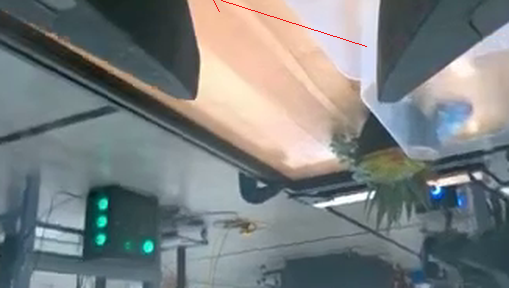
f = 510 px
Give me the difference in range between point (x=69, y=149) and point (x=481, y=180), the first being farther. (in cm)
Approximately 221 centimeters
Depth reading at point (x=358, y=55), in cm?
Approximately 36 centimeters
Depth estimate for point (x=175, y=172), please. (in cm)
Approximately 333 centimeters
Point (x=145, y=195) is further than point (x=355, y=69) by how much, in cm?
Approximately 338 centimeters
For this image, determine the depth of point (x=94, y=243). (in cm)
Approximately 345 centimeters
